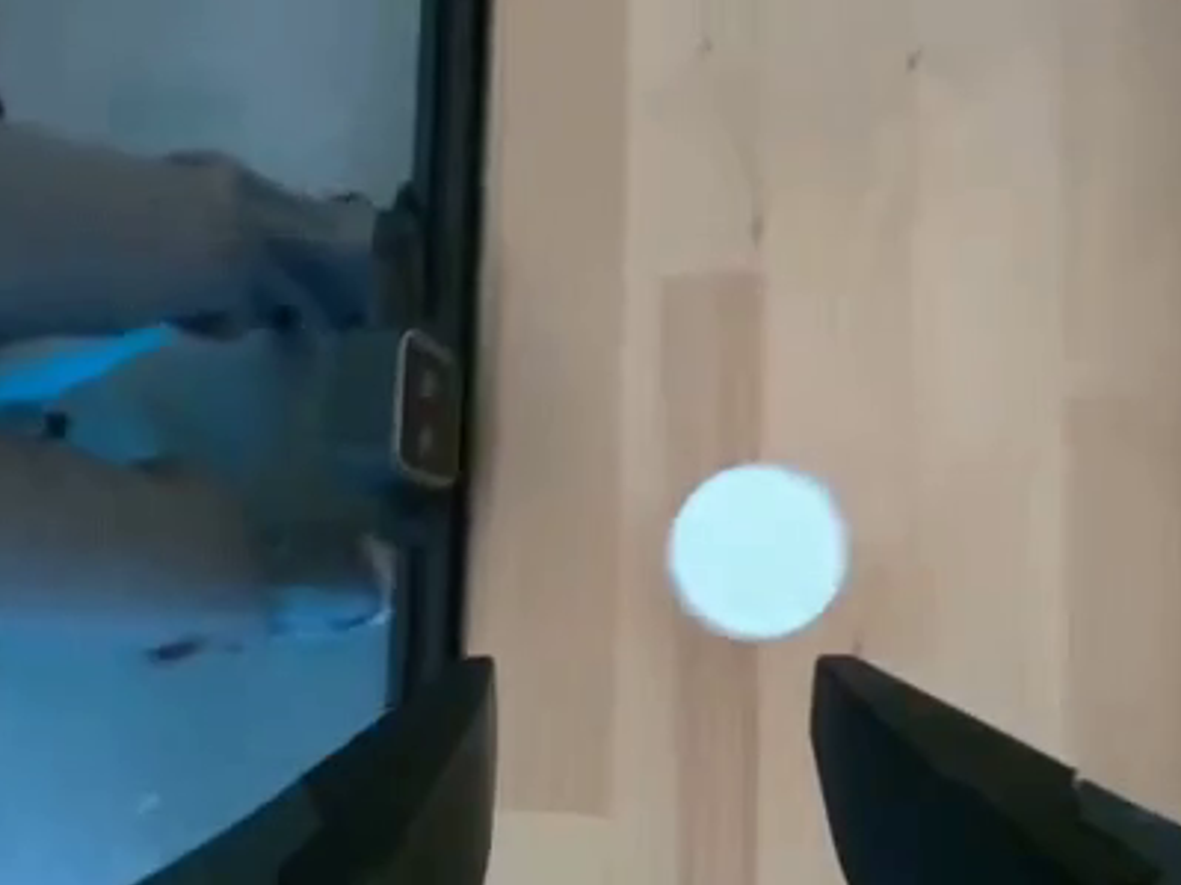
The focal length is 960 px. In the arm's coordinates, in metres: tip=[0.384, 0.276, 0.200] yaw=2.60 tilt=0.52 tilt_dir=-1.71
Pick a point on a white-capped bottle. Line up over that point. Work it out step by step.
White-capped bottle: at (759, 552)
Going straight down, the gripper lands at: (757, 656)
Offset right in the picture ≈ 0.004 m
Offset up in the picture ≈ 0.028 m
Picture right, in the arm's axes = (cos(yaw), sin(yaw)) = (cos(2.60), sin(2.60)) = (-0.857, 0.516)
Picture up, in the arm's axes = (-sin(yaw), cos(yaw)) = (-0.516, -0.857)
Move = offset right · picture right + offset up · picture up = 0.004 · (-0.857, 0.516) + 0.028 · (-0.516, -0.857) = (-0.018, -0.022) m
Goal = tip + move = (0.384, 0.276) + (-0.018, -0.022) = (0.366, 0.254) m
Distance to move = √((-0.018)² + (-0.022)²) = 0.028 m
Already lined up (within 0.02 m)? 0.028 ≥ 0.02, so no
